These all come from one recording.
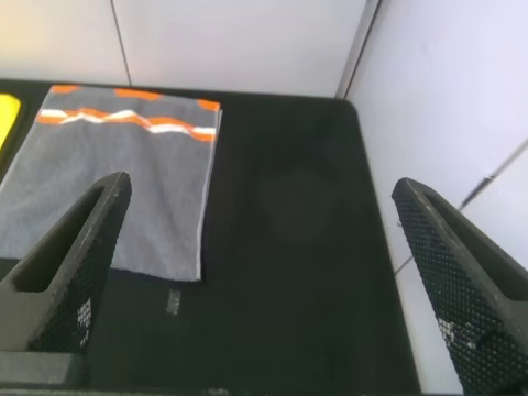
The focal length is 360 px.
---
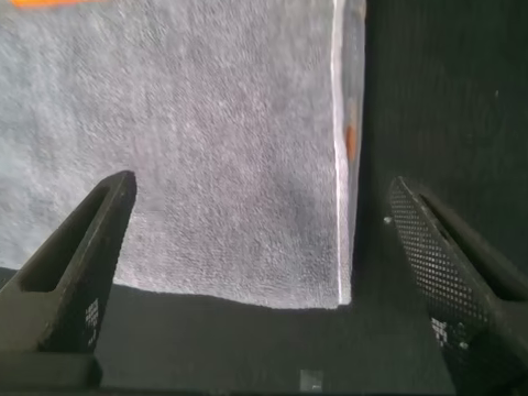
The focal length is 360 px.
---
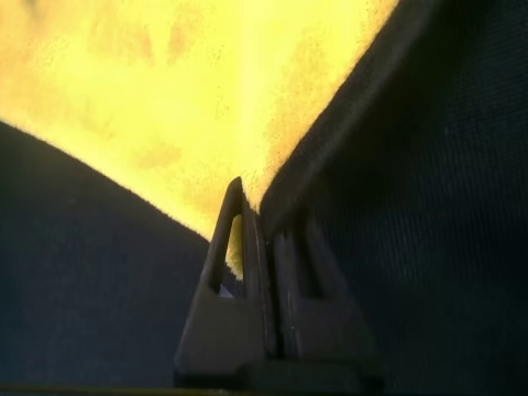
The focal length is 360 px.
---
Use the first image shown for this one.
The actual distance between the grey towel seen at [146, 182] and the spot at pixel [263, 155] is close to 0.20 m.
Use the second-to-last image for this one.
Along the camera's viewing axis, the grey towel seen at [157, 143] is 0.20 m out.
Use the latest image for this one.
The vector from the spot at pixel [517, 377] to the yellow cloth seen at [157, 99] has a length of 0.18 m.
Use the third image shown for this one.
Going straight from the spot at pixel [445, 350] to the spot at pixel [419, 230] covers 0.05 m.
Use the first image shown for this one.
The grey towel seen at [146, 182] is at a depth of 0.53 m.
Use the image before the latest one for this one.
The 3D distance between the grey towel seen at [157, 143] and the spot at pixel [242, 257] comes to 0.08 m.
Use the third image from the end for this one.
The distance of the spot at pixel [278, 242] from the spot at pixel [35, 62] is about 0.57 m.
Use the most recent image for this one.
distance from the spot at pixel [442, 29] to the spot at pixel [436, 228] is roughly 0.07 m
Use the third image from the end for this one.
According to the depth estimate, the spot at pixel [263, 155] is 0.61 m from the camera.
